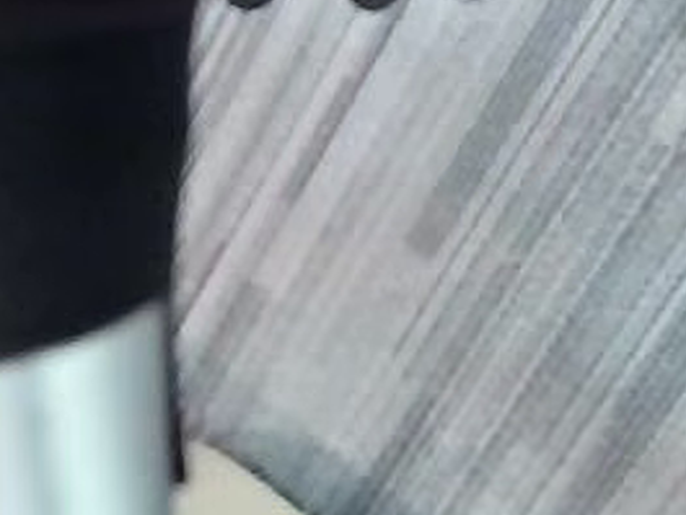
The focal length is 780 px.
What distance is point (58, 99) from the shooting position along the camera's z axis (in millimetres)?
40

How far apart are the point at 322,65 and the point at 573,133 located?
0.685ft

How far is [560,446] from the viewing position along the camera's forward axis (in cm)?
60.2

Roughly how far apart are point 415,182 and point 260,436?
249mm

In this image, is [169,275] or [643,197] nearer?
[169,275]

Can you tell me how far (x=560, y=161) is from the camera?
600 millimetres

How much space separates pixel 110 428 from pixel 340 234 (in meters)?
0.600

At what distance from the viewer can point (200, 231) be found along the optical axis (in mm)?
689

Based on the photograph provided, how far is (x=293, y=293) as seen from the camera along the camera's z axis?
0.663m

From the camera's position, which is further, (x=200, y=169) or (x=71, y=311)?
(x=200, y=169)

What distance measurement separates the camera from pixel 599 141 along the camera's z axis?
1.941 feet

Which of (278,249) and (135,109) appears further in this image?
(278,249)

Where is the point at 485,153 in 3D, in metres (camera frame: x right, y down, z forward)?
(0.109, -0.082, 0.617)

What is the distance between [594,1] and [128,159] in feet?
2.009

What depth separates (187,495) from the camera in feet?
1.625

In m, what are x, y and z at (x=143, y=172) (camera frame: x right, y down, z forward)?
(-0.012, -0.005, 0.045)

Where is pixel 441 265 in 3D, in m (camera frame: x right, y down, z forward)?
(0.075, 0.004, 0.627)

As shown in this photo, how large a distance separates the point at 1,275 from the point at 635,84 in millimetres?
601

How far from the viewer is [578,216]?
1.958 ft

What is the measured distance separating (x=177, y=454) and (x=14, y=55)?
35 mm

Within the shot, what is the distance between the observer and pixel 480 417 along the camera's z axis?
618 mm
